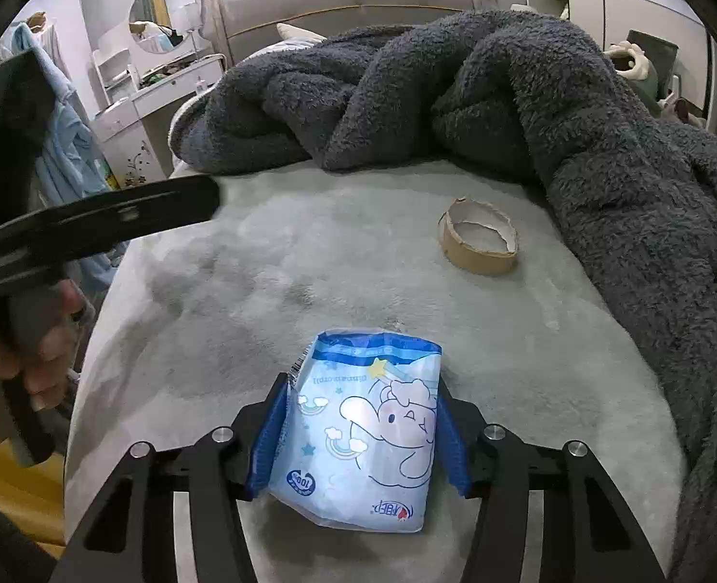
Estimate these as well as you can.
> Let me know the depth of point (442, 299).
Approximately 15.1 cm.
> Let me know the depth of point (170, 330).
Approximately 16.2 cm.
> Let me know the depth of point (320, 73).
Approximately 24.5 cm.
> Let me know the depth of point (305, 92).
Approximately 23.5 cm.
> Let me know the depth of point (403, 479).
Approximately 8.2 cm.
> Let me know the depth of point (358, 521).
Approximately 7.3 cm.
